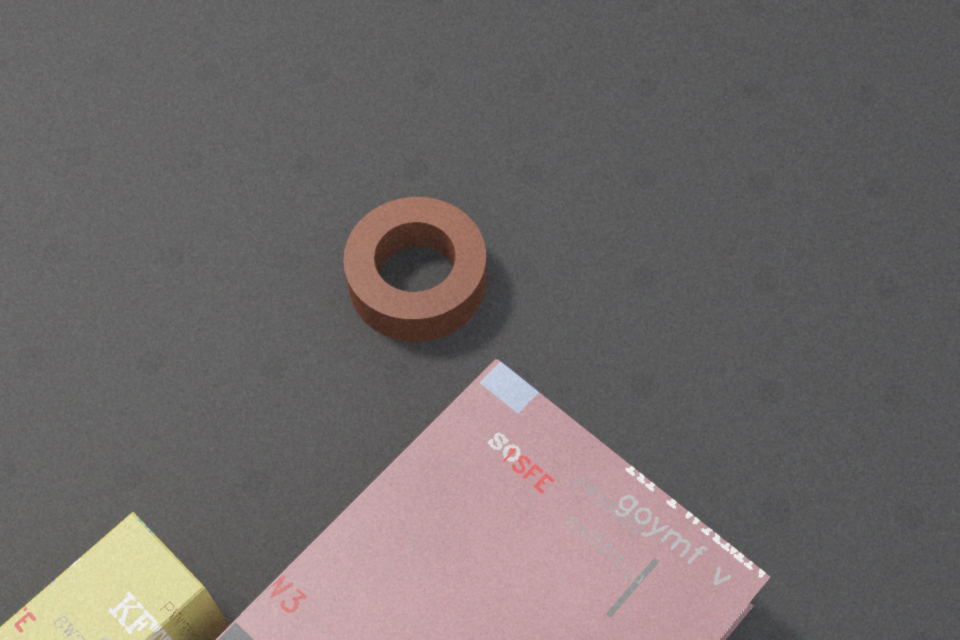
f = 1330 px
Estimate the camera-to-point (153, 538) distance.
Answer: 43.9 cm
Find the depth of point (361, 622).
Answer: 43.6 cm
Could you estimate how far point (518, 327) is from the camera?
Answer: 52.7 cm
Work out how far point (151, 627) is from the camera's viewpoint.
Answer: 42.5 cm
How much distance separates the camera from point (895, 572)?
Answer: 47.7 cm
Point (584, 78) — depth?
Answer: 58.5 cm
